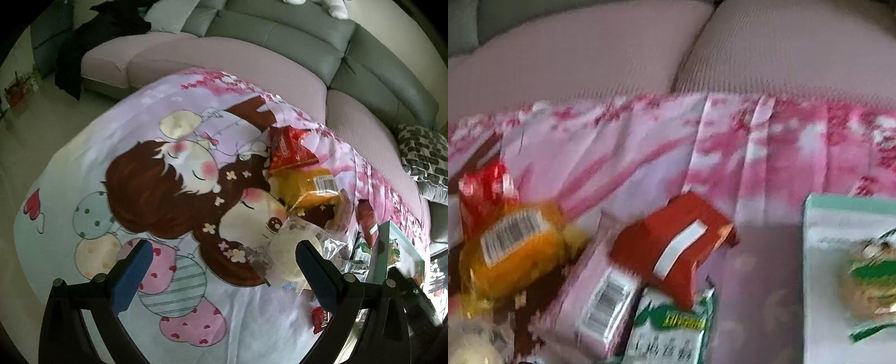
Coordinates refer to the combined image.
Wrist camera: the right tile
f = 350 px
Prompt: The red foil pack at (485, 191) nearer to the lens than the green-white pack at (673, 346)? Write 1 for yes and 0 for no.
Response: 0

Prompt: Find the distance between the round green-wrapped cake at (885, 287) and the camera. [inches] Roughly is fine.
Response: 6 inches, roughly.

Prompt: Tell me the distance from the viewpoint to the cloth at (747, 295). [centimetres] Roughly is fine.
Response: I'd say 20 centimetres.

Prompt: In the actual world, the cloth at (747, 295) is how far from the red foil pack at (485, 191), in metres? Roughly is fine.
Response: Roughly 0.22 metres in a straight line.

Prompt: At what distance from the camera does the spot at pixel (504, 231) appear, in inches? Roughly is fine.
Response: It's 8 inches away.

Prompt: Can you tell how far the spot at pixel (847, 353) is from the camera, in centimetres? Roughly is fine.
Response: The depth is 16 centimetres.

